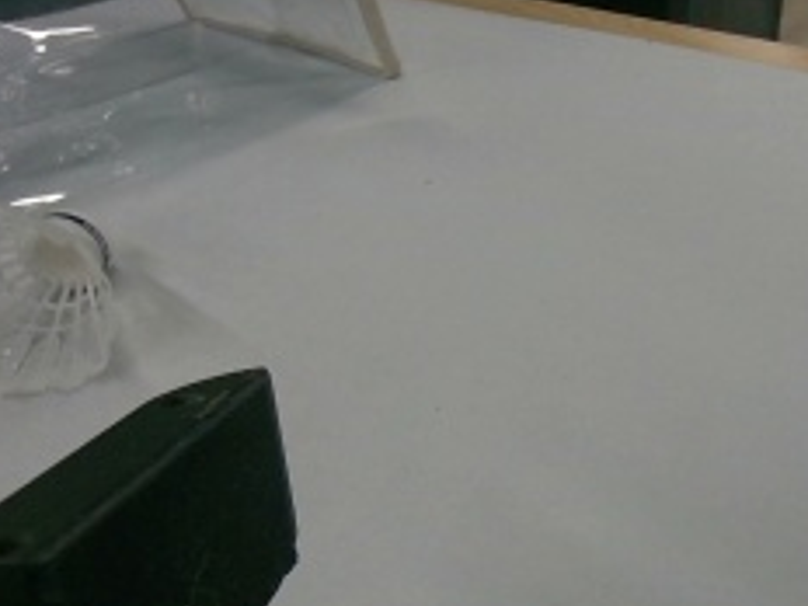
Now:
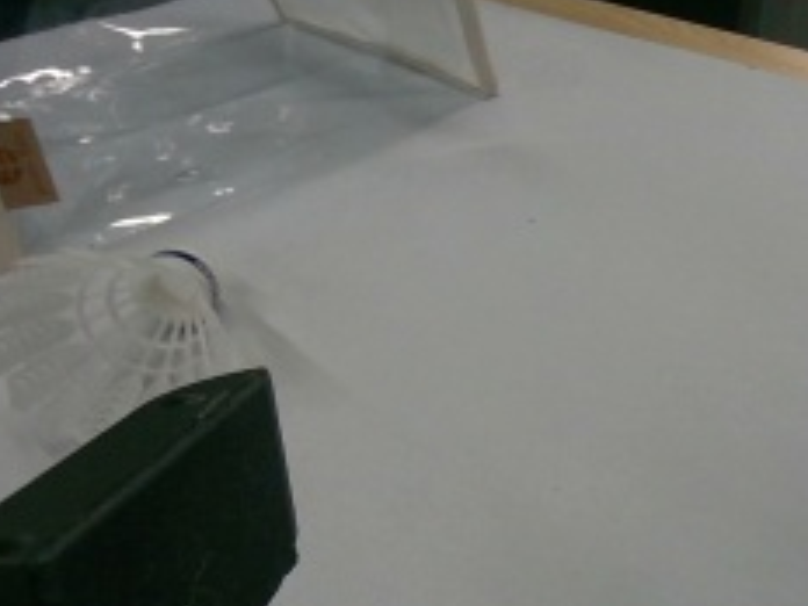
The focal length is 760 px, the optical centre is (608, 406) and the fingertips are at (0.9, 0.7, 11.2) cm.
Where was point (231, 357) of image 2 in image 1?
[123, 316]
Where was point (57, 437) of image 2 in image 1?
out of view
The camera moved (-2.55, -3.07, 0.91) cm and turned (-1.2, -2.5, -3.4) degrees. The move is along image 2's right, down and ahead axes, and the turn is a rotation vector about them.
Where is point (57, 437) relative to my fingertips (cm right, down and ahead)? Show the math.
Same point in image 1: out of view, so can't triangulate
Estimated depth ≈ 23.3 cm
Right of the camera ≈ -17.1 cm
Down from the camera ≈ 0.9 cm
From the fingertips = (right, down, depth) - fingertips = (-17.1, 0.9, 23.3) - (0.9, 0.7, 11.2) = (-18.0, 0.2, 12.1) cm
Between the fingers? no
